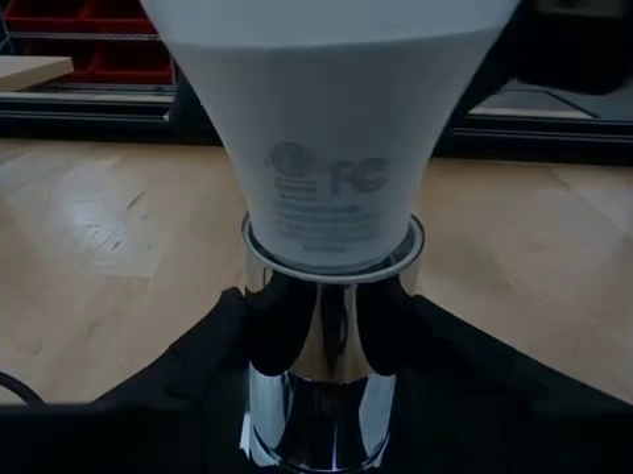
| distance from camera to the spot at (628, 237) | 264 mm |
| the spot at (261, 213) z distance from camera | 78 mm |
| the spot at (517, 179) to the spot at (417, 235) straight line | 280 mm |
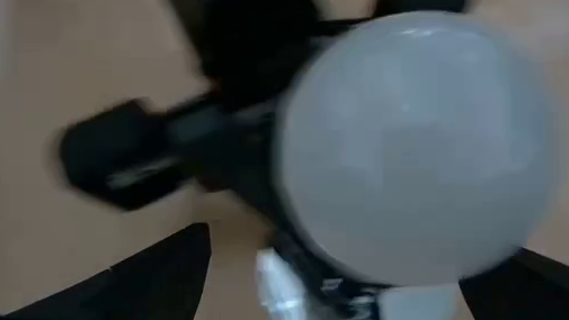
| distance from camera to the spot at (14, 172) | 239 mm |
| the spot at (459, 203) z distance from camera | 66 mm |
| the spot at (503, 160) to the spot at (249, 246) straight line | 172 mm |
